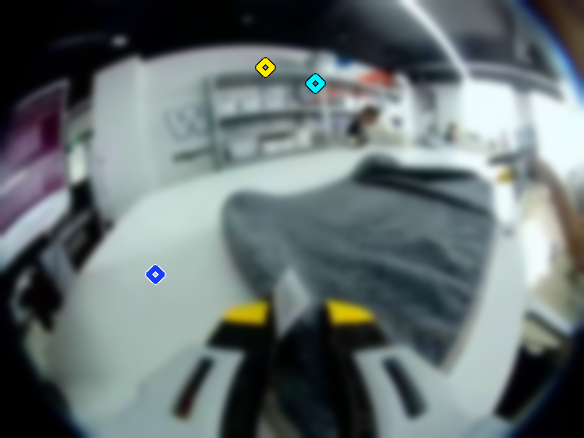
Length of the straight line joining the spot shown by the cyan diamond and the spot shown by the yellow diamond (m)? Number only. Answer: 0.88
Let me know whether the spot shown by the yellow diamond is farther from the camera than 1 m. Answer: yep
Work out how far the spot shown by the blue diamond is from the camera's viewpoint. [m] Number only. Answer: 0.19
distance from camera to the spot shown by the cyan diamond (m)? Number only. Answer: 2.68
